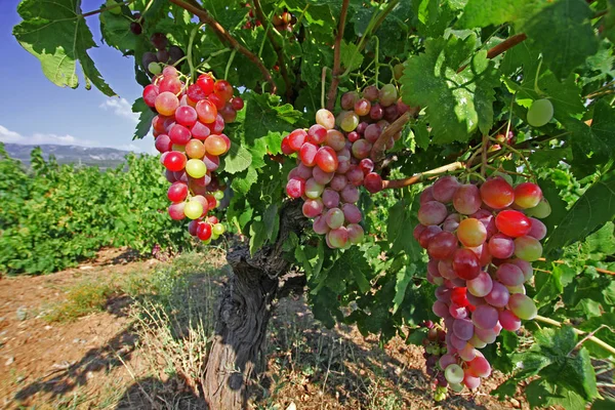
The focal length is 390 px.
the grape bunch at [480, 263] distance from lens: 0.467 m
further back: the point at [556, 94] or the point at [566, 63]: the point at [556, 94]
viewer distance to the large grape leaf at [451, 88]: 0.452 m
